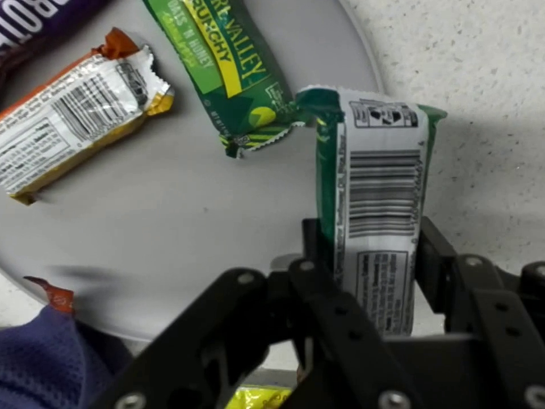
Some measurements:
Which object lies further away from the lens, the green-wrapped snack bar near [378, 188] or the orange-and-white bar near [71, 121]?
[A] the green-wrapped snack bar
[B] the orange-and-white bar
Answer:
[B] the orange-and-white bar
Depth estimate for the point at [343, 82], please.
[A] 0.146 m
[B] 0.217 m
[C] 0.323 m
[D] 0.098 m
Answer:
[B] 0.217 m
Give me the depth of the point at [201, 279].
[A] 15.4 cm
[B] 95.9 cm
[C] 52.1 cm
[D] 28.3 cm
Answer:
[D] 28.3 cm
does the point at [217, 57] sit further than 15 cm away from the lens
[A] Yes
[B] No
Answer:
[A] Yes
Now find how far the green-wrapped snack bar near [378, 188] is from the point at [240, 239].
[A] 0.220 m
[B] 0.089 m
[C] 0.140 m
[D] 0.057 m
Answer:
[C] 0.140 m
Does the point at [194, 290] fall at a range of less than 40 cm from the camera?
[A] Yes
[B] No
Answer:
[A] Yes
